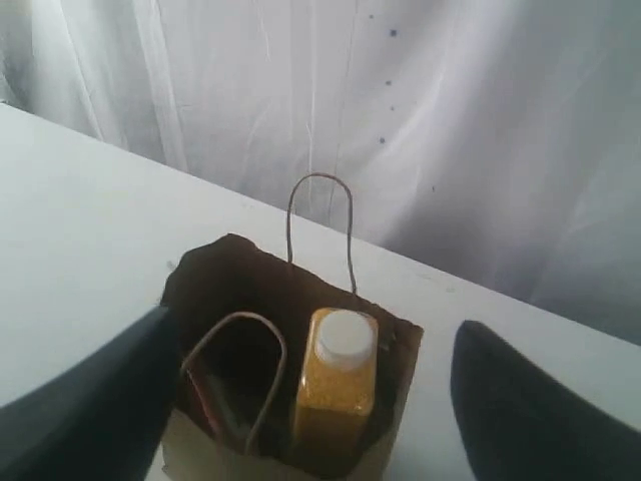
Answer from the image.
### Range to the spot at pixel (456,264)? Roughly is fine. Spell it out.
thirty-six inches

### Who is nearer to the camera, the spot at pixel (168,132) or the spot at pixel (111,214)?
the spot at pixel (111,214)

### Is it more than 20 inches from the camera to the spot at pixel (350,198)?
yes

